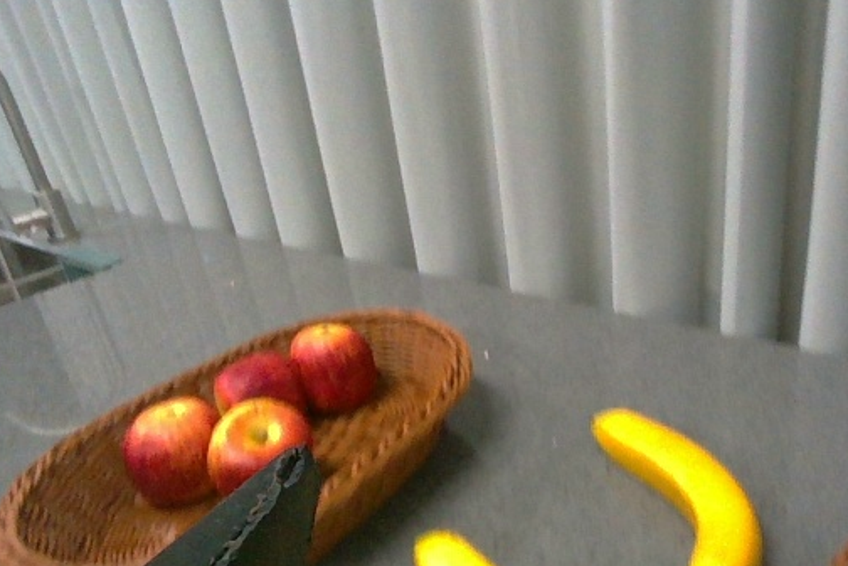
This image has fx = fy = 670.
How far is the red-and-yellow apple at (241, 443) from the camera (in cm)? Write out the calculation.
Physical span ≈ 6.4 cm
Edges: (207, 463), (298, 410)
Apparent span = √((298 − 207)² + (463 − 410)²) = 105 px
Distance from the camera = focal length × physical span ÷ apparent span = 670 × 6.4 ÷ 105 = 40.8 cm
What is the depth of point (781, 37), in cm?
54.9
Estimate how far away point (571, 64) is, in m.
0.662
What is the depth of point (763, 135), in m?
0.584
